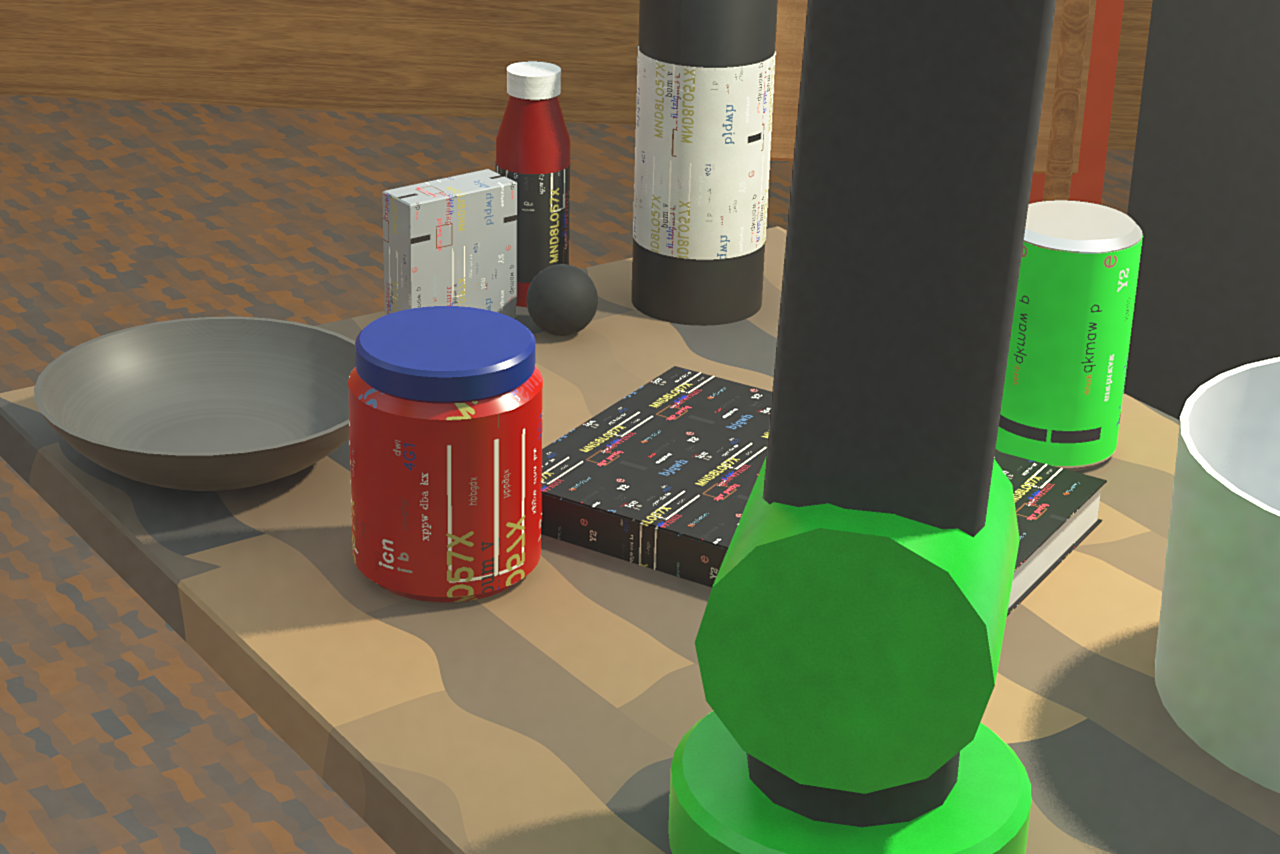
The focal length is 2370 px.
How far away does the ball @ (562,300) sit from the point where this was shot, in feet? 4.3
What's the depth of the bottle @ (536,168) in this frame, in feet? 4.4
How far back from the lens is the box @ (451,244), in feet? 4.2
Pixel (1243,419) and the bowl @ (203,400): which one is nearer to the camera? pixel (1243,419)
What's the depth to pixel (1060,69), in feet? 8.3
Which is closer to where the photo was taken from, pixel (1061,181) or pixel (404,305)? pixel (404,305)
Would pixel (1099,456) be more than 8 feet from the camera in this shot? no
